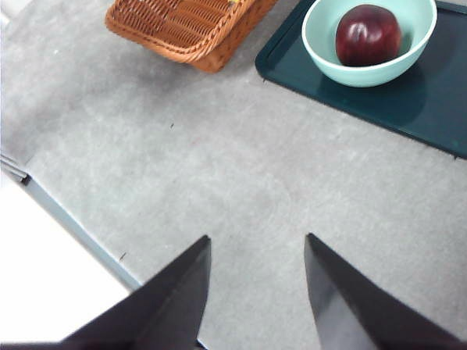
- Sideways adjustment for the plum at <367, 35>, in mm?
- right: 101 millimeters
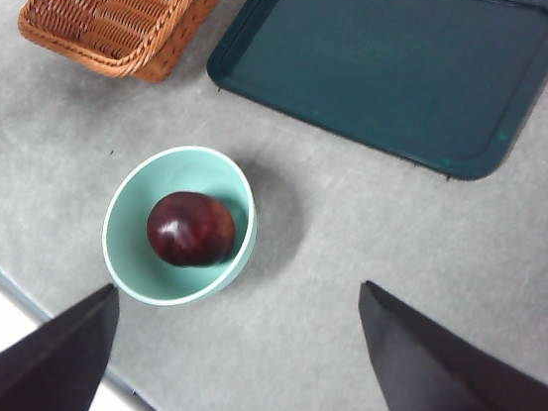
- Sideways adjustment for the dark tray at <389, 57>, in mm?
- right: 124 millimeters
